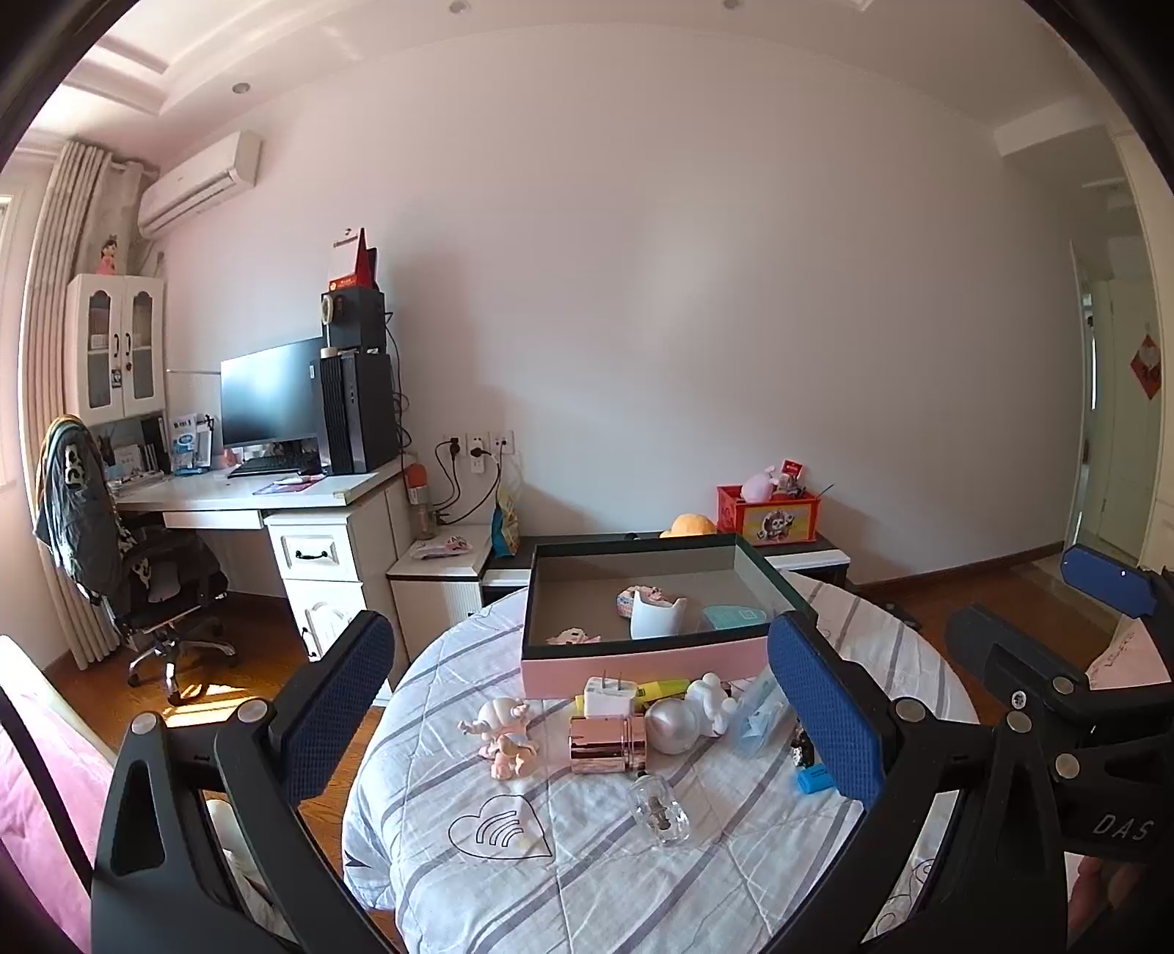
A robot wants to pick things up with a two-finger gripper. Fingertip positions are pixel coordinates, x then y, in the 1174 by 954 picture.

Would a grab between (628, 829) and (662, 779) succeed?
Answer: Yes

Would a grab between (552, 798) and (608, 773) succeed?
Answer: No

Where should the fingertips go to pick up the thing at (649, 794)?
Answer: [[632, 829], [685, 793]]

